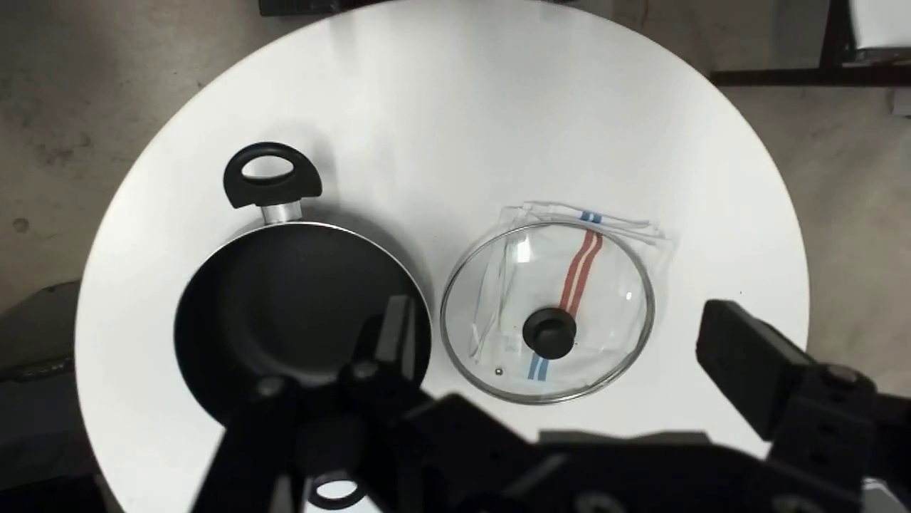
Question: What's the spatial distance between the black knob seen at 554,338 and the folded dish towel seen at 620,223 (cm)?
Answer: Around 15.6cm.

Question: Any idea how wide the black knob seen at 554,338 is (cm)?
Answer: About 6.0cm, judging by the image.

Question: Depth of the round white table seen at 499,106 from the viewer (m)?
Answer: Around 0.557m.

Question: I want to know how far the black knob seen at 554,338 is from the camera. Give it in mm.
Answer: Its depth is about 581mm.

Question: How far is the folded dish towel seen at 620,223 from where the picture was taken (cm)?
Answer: The camera is 60.8cm from the folded dish towel seen at 620,223.

